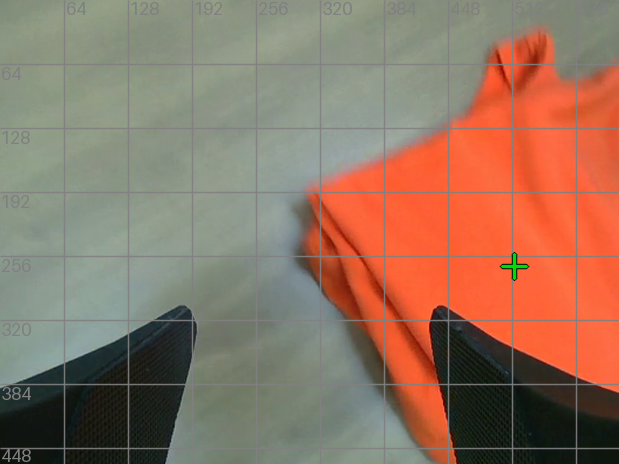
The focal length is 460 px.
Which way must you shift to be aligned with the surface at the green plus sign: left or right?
Right.
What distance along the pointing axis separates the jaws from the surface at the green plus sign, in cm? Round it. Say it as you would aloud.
Nine centimetres.
